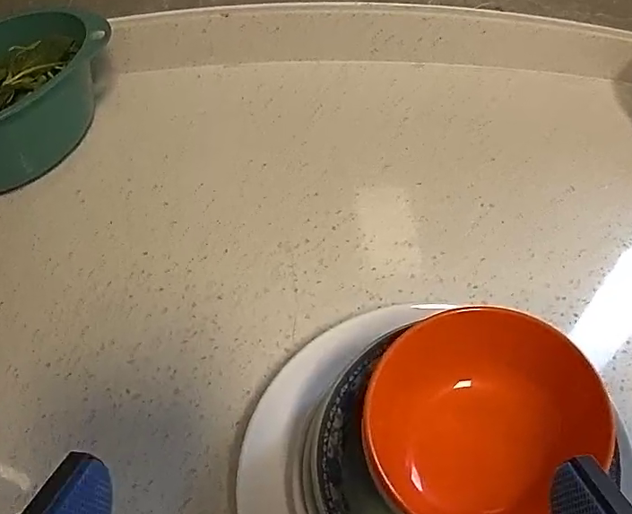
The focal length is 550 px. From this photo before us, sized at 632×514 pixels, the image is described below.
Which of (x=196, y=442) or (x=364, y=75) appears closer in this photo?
(x=196, y=442)

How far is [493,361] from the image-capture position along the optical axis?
10.92 inches

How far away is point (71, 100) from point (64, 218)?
0.108 m

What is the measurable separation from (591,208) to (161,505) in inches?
16.02

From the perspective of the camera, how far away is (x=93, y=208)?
44.2 cm

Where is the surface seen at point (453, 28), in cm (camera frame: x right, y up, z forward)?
(14.4, 24.8, 55.2)

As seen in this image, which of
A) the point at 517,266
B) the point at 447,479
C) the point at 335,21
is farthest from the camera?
the point at 335,21

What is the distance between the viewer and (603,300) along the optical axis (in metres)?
0.378

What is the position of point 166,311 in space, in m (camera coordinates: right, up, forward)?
(-0.104, -0.037, 0.378)

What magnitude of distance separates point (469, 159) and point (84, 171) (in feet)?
1.128

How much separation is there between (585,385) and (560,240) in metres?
0.188

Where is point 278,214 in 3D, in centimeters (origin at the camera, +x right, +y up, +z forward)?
(-2.9, 3.3, 43.5)

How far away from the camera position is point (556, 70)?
59.2 centimetres

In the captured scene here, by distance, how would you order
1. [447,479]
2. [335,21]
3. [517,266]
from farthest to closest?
1. [335,21]
2. [517,266]
3. [447,479]

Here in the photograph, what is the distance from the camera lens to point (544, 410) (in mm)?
266

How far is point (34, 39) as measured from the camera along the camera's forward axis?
505mm

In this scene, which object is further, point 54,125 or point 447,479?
point 54,125

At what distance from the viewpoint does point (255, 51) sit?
1.874 feet

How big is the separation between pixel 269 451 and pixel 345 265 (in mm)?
151

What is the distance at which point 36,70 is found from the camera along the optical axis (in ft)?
1.550

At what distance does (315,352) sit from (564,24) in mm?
472

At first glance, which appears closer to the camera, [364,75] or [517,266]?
[517,266]

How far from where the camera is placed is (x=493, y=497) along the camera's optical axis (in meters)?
0.240
